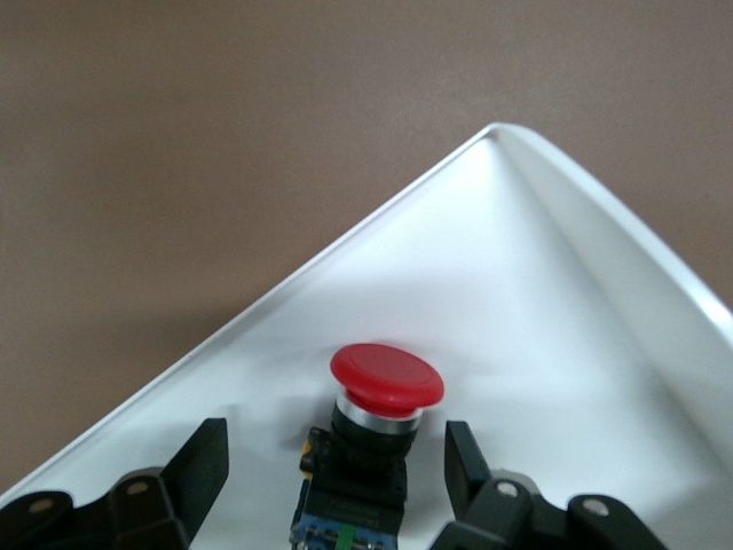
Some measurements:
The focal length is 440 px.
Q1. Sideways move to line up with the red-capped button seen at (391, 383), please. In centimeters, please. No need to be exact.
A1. 2 centimeters right

